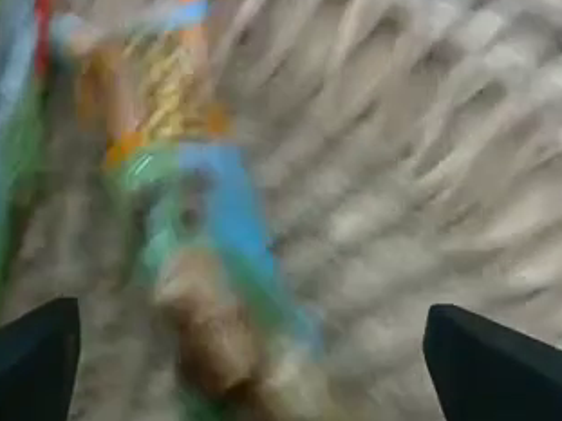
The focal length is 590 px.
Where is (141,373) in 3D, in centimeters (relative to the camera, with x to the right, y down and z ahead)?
(-3.4, 3.9, 13.7)

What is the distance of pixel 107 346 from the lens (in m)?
0.14

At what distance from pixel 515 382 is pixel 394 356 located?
0.07 m

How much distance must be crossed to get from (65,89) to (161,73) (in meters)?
0.03

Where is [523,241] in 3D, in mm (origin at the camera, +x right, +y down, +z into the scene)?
(65, 9, 168)

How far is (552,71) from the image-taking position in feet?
0.62

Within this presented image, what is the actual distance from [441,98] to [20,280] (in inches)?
4.97

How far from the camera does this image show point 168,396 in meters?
0.14

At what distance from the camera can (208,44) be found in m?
0.17

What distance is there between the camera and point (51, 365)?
0.282 feet

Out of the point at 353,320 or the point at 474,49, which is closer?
the point at 353,320

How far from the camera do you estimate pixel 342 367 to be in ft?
0.48

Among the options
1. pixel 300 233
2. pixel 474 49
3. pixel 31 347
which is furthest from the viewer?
pixel 474 49

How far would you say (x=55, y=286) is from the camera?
138mm

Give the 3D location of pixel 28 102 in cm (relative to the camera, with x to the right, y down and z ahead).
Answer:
(-5.9, -2.5, 13.1)

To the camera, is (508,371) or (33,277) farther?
(33,277)

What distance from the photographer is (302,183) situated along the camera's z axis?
0.533ft

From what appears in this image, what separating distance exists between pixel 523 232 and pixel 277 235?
6.8 cm

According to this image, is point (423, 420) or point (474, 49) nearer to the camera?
point (423, 420)

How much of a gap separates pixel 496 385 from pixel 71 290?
0.317 feet

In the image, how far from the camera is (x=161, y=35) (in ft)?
0.49

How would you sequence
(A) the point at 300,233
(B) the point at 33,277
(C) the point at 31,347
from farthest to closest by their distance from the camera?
(A) the point at 300,233
(B) the point at 33,277
(C) the point at 31,347

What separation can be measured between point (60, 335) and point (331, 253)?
0.274 ft
